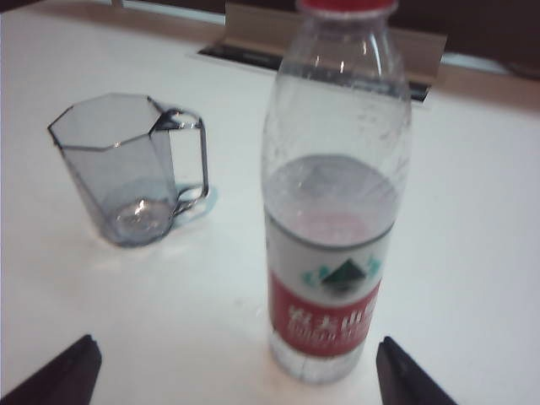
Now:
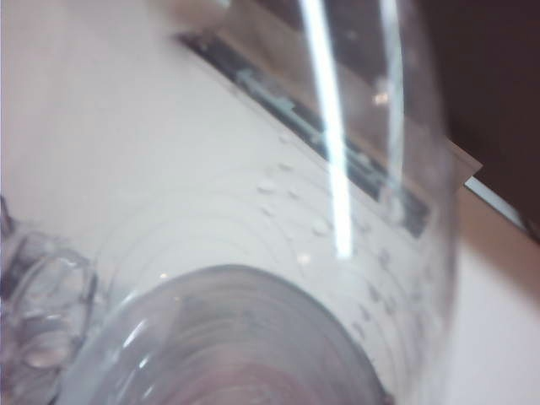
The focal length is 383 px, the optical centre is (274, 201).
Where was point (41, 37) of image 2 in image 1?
[119, 84]
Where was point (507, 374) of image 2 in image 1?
[513, 159]
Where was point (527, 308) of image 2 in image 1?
[525, 121]
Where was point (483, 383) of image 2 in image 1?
[493, 167]
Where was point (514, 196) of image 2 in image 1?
[488, 54]
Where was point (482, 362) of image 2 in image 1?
[489, 157]
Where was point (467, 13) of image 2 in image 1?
out of view
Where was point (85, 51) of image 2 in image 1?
[148, 83]
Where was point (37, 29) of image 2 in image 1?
[115, 82]
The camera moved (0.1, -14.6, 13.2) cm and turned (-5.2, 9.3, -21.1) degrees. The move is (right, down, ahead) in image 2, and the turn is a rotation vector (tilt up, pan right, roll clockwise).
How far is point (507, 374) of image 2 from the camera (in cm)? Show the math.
In image 1: (513, 159)
Lens distortion: small
With the camera's turn undone = (513, 159) rotated by (5.2, -9.3, 21.1) degrees = (441, 201)
Shift in y = 201 - 374 = -173 px
Pixels from centre = 201 - 201 = 0 px
Depth = (focal length * move down - pixels from centre * move ahead) / shift = (383 * (-14.6) - 0 * 13.2) / (-173) = (-5591.8 - 0) / (-173) = -5591.8 / (-173) = 32.3 cm
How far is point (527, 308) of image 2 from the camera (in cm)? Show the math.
In image 1: (525, 121)
Lens distortion: small
With the camera's turn undone = (525, 121) rotated by (5.2, -9.3, 21.1) degrees = (464, 172)
Shift in y = 172 - 308 = -136 px
Pixels from centre = 172 - 201 = -29 px
Depth = (focal length * move down - pixels from centre * move ahead) / shift = (383 * (-14.6) - (-29) * 13.2) / (-136) = (-5591.8 - (-382.8)) / (-136) = -5209 / (-136) = 38.3 cm
